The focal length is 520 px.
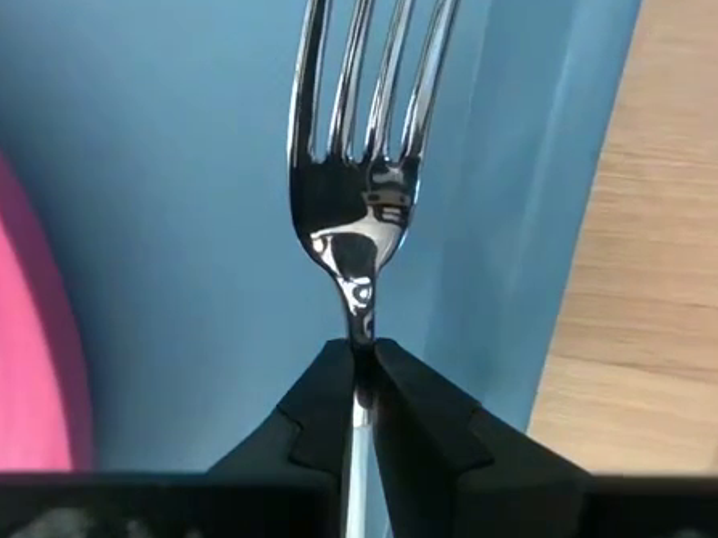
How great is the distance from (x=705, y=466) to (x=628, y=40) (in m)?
0.094

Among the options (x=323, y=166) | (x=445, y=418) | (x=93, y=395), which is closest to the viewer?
(x=445, y=418)

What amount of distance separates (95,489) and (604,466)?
124mm

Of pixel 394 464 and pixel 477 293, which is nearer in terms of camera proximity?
pixel 394 464

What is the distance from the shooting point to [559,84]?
0.336 ft

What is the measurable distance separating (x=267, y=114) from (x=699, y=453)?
0.122 meters

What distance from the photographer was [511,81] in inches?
4.08

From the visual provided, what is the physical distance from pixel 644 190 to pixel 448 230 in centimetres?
3.9

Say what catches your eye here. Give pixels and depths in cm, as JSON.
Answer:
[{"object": "fork", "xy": [355, 158], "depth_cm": 9.3}]

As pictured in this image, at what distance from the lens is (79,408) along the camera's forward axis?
11.1 cm

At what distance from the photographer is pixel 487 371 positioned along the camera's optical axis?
11.7 cm

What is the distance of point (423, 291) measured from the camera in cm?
11.7

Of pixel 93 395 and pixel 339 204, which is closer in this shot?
pixel 339 204

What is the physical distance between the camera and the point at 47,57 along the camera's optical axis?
4.43 inches

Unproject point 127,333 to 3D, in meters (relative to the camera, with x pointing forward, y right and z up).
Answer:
(0.128, -0.059, -0.016)

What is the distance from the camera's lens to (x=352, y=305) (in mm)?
97

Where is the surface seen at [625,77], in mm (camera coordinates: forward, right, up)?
(104, 51, 37)

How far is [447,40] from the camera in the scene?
93 millimetres
